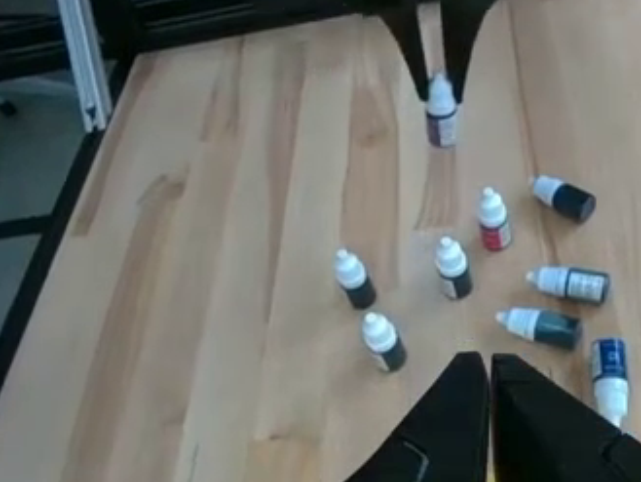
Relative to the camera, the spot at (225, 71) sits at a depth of 630 millimetres.
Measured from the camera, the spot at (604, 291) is 344 millimetres away.
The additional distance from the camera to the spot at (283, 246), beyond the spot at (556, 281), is 109 millimetres.
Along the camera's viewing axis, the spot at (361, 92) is 550 millimetres out.
